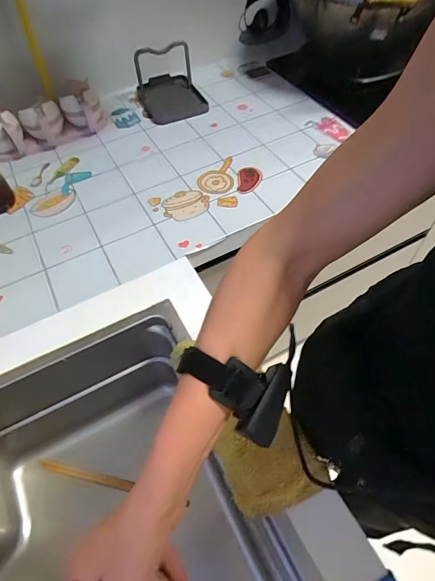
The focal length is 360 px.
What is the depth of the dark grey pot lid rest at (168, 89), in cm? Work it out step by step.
Opposite edges: (148, 47), (173, 122)
Real span ≈ 19.4 cm
Span in the image = √((173 - 148)² + (122 - 47)²) = 79 px
Depth = focal length × real span / span in the image = 360 × 19.4 / 79 = 88.4 cm
